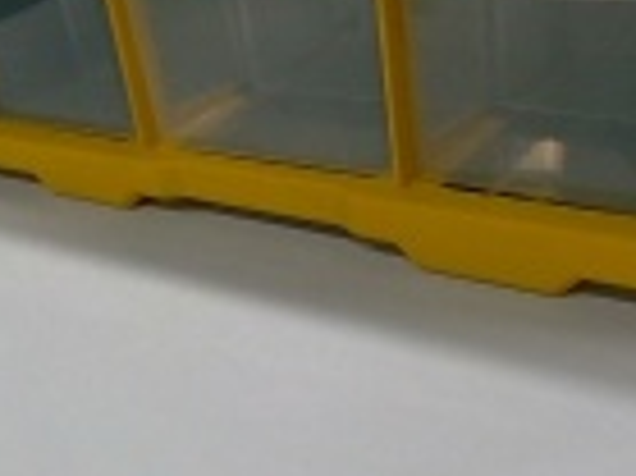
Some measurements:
Depth comparison of the surface at (505,34) and the surface at (29,276): the farther is the surface at (29,276).
Depth comparison of the surface at (587,299) and the surface at (34,89): the farther is the surface at (34,89).
From the surface at (574,368) to the surface at (533,386) it is 1.4 cm.
Along the camera's viewing axis, the surface at (533,386) is 26.9 cm out.
In camera coordinates, the surface at (574,368) has a depth of 27.3 cm.
The surface at (491,34) appears at a camera distance of 30.0 cm.
The vector from the surface at (587,299) to the surface at (505,34) has a length of 8.3 cm.
